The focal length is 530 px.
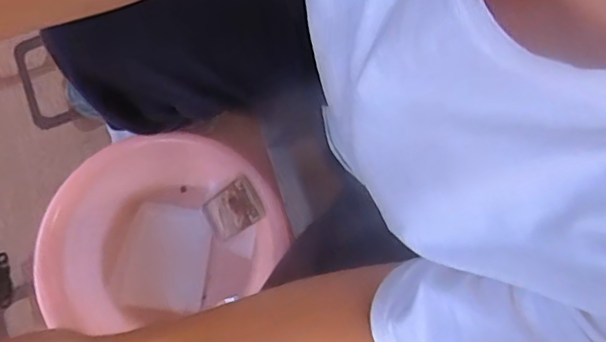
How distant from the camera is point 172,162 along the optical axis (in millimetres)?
863

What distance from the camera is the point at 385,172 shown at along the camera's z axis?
292 millimetres

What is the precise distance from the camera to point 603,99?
17.3cm

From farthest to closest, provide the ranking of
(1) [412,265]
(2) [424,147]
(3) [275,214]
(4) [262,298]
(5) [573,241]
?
1. (3) [275,214]
2. (4) [262,298]
3. (1) [412,265]
4. (2) [424,147]
5. (5) [573,241]

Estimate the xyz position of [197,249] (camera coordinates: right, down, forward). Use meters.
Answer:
(-0.178, 0.131, 0.889)

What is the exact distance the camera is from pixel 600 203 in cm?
19.3

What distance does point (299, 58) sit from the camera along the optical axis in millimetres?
557

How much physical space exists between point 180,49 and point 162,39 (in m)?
0.02

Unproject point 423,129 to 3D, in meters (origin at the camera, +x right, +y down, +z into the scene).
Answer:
(0.055, -0.019, 0.239)

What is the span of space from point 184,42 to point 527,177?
0.38 meters

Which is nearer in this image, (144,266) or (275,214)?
(275,214)

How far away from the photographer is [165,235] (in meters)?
0.88

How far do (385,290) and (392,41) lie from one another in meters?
0.17

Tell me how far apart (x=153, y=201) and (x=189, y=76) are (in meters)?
0.42

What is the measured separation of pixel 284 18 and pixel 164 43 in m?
0.12

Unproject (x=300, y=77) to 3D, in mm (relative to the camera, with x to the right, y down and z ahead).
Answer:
(-3, -100, 568)

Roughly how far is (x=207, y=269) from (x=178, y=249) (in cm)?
6.0

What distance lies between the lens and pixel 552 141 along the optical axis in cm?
19.3

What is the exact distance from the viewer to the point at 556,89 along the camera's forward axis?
18.0 centimetres

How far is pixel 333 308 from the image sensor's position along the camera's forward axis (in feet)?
1.18

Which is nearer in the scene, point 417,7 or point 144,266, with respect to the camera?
point 417,7

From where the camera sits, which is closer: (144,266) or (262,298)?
(262,298)

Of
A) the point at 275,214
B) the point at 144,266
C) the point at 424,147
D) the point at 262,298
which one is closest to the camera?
the point at 424,147
